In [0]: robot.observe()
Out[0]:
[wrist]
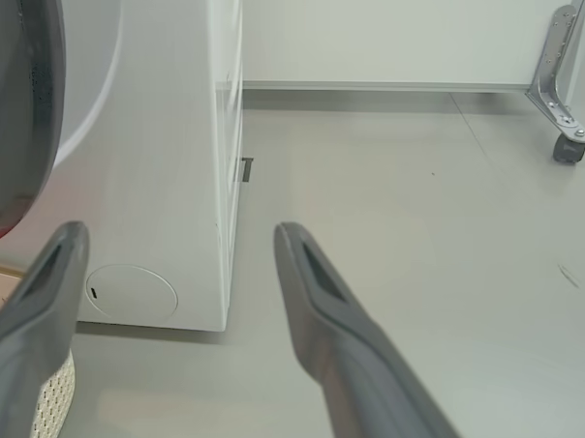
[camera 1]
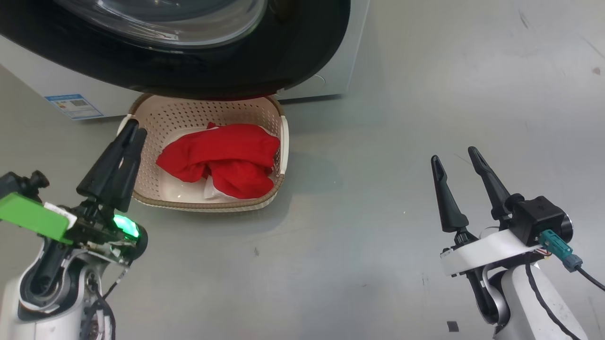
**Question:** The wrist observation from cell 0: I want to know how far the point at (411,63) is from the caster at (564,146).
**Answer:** approximately 11 inches

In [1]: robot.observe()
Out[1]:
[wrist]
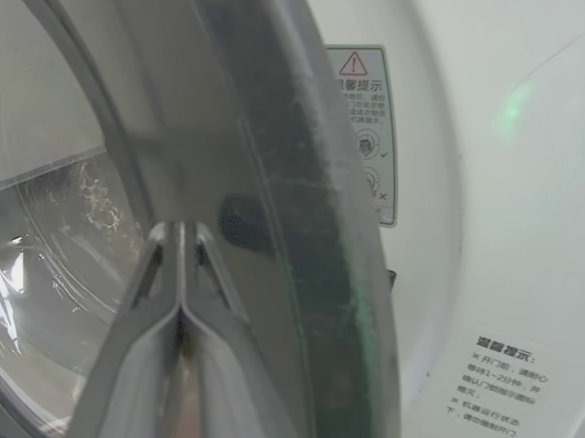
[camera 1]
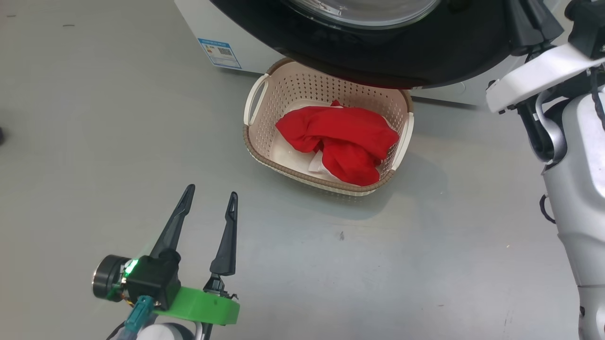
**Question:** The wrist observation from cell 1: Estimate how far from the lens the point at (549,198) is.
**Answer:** approximately 7 inches

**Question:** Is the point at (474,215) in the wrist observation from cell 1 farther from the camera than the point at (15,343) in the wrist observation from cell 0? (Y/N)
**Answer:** Y

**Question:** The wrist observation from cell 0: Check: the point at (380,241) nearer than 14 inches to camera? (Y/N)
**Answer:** N

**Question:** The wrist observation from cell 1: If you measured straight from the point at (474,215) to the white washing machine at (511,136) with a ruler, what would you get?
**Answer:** approximately 1 inch

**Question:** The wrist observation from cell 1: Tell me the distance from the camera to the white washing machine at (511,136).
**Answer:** approximately 7 inches

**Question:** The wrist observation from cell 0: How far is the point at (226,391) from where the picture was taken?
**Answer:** approximately 21 inches

